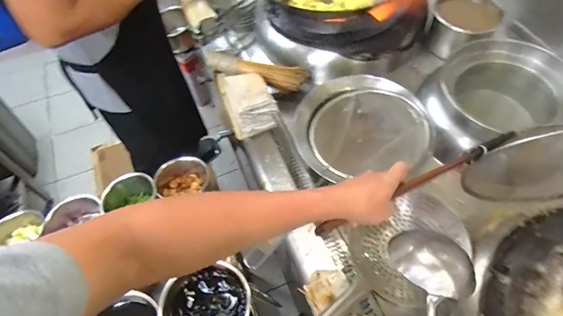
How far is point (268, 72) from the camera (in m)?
1.005
